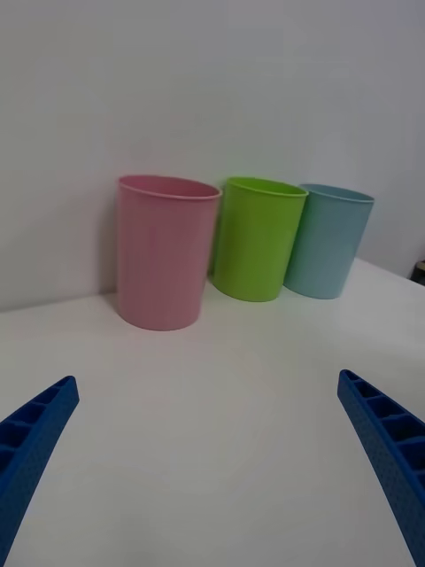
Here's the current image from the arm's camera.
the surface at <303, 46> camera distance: 68.7 cm
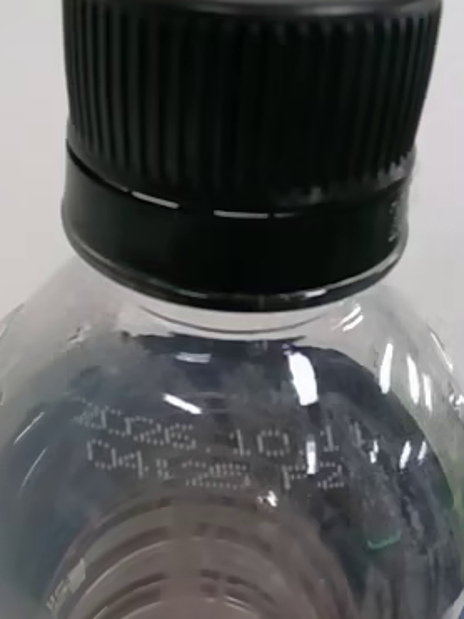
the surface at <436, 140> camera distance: 50.3 cm
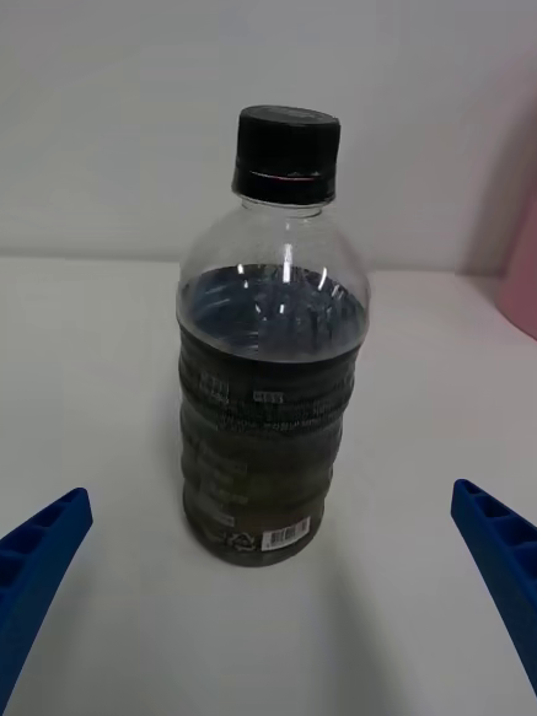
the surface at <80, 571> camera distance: 20.8 cm
